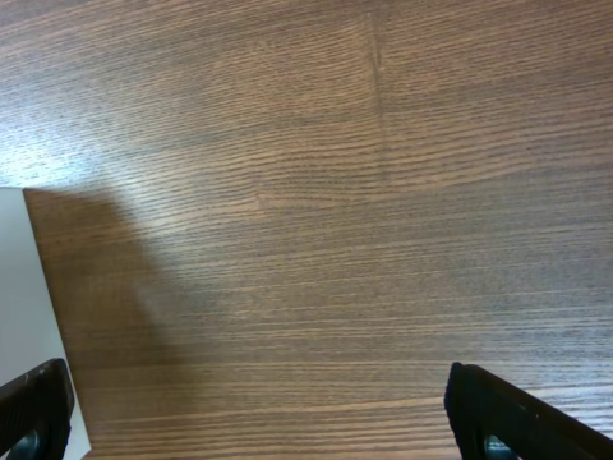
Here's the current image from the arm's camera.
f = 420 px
the spot at (364, 132) camera range: 24 cm
distance from the spot at (379, 104) to the spot at (123, 189): 16 cm
the spot at (406, 394) camera range: 25 cm
the spot at (26, 111) range from camera: 26 cm
the spot at (13, 132) camera range: 26 cm
